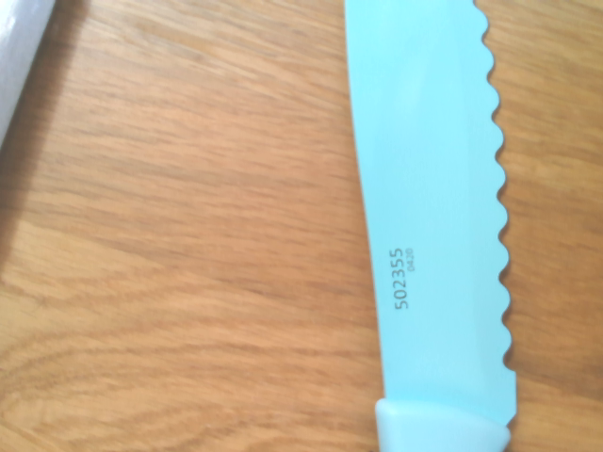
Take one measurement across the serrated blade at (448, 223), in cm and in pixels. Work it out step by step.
True size ≈ 3.5 cm
Edges: (368, 230), (506, 219)
Size in pixels = sqrt((506 - 368)^2 + (230 - 219)^2) = 138 px
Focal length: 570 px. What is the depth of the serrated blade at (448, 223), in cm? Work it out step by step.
Distance from the camera = focal length * true size / size in pixels = 570 * 3.5 / 138 = 14.5 cm
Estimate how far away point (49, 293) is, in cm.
14.3
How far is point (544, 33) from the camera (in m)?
0.147
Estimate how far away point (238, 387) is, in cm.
14.4
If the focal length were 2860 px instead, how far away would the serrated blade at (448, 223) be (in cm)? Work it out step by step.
Distance from the camera = focal length * true size / size in pixels = 2860 * 3.5 / 138 = 72.5 cm
